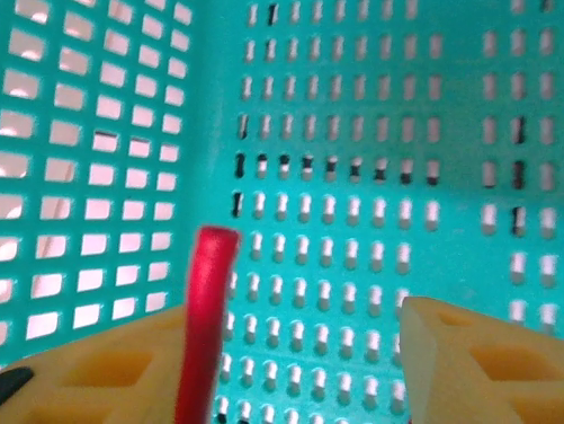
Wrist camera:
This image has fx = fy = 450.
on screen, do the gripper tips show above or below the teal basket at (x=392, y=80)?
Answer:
below
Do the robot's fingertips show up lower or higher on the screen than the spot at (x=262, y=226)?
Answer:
lower
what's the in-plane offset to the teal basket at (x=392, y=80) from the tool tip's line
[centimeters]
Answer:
3.1 to the right, then 2.6 up
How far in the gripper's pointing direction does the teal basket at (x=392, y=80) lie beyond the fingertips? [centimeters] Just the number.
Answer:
8.8
